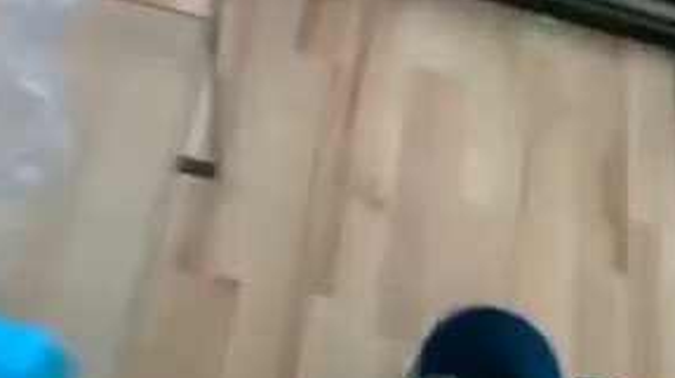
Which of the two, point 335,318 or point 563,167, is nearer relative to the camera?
point 335,318

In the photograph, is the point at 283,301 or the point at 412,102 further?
the point at 412,102

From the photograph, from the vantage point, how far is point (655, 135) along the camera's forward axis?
588mm

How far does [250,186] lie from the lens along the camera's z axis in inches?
20.28

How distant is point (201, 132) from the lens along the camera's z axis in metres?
0.528

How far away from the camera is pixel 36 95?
35.1cm

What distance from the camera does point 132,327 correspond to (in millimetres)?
309

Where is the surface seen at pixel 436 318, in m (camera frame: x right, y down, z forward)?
(0.065, 0.084, 0.489)

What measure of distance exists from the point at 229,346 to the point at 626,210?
0.304 meters

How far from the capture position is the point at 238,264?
48.8 cm

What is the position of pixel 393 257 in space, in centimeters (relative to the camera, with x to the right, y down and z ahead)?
(3.8, 4.6, 50.6)

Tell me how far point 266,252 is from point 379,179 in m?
0.095

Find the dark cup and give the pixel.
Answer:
(490, 369)

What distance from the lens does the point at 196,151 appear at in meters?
0.521

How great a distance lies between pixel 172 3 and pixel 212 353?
0.199 metres

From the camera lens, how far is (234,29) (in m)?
0.573

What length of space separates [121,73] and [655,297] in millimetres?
380

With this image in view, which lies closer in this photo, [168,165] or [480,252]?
[168,165]
